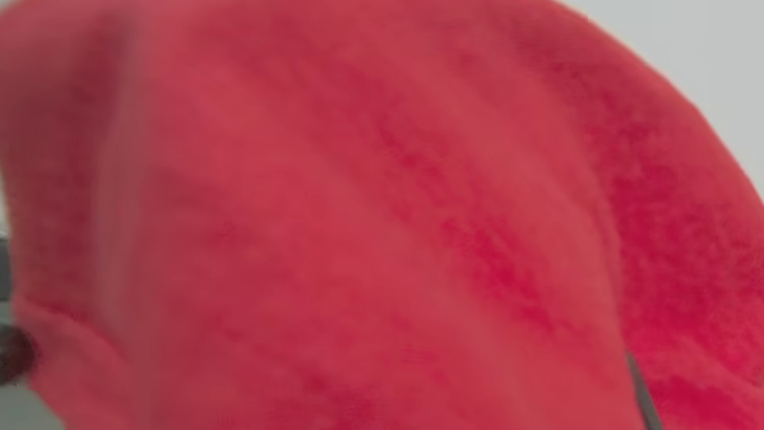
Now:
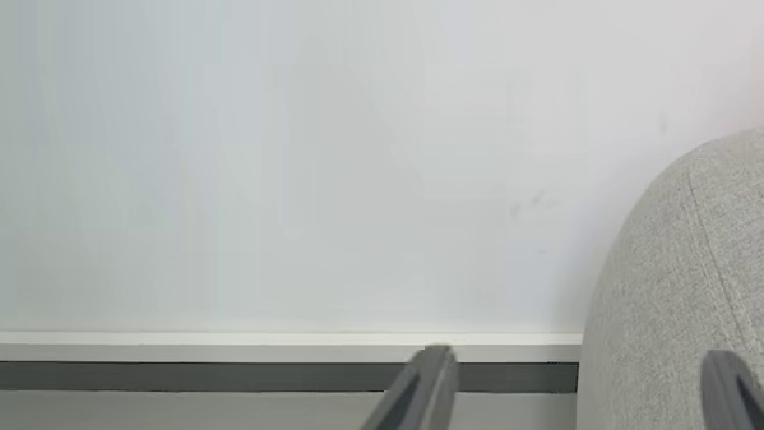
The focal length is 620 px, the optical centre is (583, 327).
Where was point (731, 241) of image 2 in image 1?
out of view
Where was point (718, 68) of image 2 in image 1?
out of view
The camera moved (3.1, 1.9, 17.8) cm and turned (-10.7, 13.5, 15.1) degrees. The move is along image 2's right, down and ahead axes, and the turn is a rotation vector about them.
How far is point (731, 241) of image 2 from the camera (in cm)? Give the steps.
Match in image 1: out of view, so can't triangulate
Estimated depth ≈ 23.6 cm
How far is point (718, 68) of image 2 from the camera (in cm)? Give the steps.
Match in image 1: out of view, so can't triangulate
Estimated depth ≈ 42.3 cm
